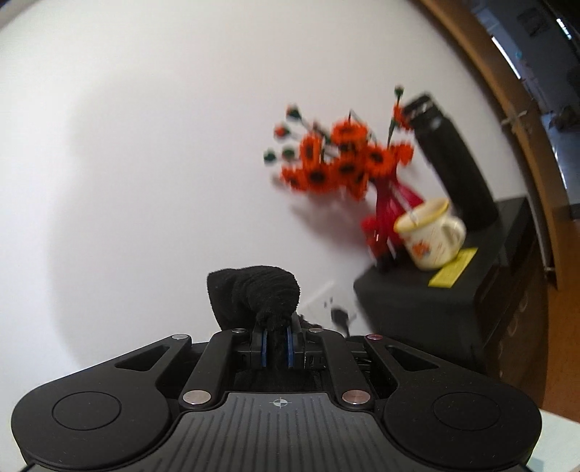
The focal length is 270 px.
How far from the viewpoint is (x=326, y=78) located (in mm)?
607

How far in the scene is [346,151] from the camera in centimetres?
43.0

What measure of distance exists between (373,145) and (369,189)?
0.19 m

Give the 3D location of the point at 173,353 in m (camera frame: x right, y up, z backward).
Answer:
(-0.032, -0.030, -0.076)

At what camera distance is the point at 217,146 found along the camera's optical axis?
530mm

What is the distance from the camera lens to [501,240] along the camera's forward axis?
1.023ft

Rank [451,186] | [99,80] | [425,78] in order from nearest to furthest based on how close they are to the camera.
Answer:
[451,186], [99,80], [425,78]

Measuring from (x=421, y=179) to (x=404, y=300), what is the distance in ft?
1.34

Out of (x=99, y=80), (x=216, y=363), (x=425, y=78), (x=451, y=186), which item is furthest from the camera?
(x=425, y=78)

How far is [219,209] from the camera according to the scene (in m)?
0.53

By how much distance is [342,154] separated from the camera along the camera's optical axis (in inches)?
16.97

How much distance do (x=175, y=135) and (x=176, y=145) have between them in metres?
0.03

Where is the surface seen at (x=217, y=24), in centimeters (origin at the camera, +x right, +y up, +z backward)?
(-16.1, 62.8, -53.9)

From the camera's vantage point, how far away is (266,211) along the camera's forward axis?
0.55 meters

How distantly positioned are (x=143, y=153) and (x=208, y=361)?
1.779 feet

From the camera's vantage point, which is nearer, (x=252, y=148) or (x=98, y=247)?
(x=98, y=247)

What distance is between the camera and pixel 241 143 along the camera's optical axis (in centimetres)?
54.3

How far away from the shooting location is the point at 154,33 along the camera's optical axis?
493 millimetres

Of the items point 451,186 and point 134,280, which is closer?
point 451,186

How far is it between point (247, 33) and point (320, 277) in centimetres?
66.8

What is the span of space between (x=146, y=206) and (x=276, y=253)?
27.7 centimetres

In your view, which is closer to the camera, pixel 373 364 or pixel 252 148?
pixel 373 364

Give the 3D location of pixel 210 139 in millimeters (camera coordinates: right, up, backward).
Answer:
(-139, 241, -526)
